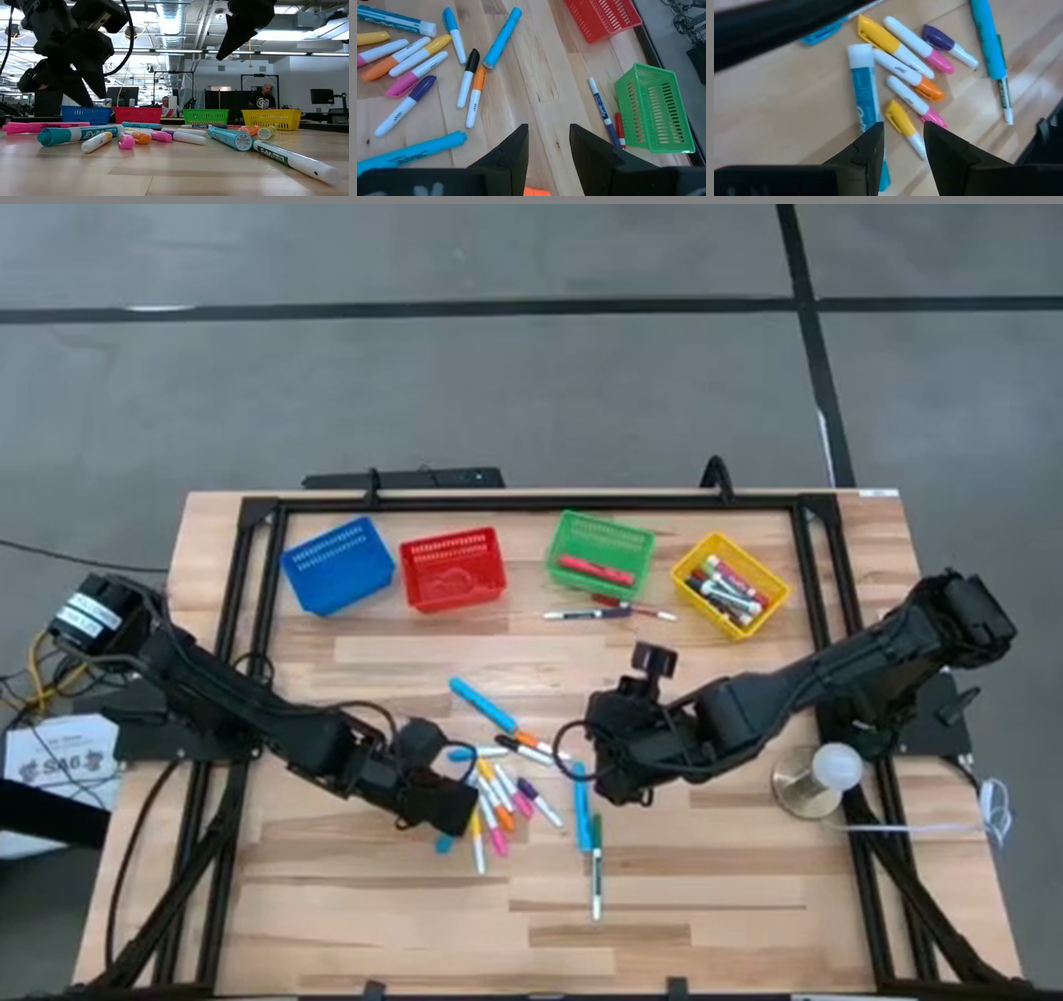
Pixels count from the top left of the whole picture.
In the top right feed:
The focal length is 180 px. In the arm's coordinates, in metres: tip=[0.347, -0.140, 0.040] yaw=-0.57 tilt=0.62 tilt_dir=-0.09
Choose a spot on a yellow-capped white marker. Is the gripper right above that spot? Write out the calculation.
Yellow-capped white marker: pixel (903, 125)
Going straight down, the gripper lands at: (870, 118)
Error right in the image ≈ 0.029 m
Error up in the image ≈ -0.008 m
Image right, in the arm's axes = (cos(yaw), sin(yaw)) = (cos(-0.57), sin(-0.57)) = (0.842, -0.540)
Image up, in the arm's axes = (-sin(yaw), cos(yaw)) = (0.540, 0.842)
Move = error right × image right + error up × image up = 0.029 × (0.842, -0.540) + (-0.008) × (0.540, 0.842) = (0.020, -0.022) m
Goal = tip + move = (0.347, -0.140) + (0.020, -0.022) = (0.367, -0.162) m
Distance to move = √(0.020² + (-0.022)²) = 0.030 m
Lined up (within 0.02 m)? 0.030 ≥ 0.02, so no
